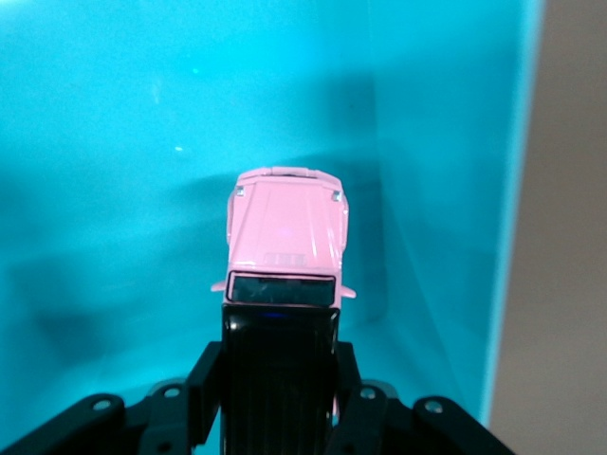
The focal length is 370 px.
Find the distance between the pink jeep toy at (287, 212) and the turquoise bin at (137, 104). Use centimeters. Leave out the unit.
9.4
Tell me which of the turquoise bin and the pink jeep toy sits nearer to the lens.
pink jeep toy
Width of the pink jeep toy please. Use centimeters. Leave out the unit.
4.9
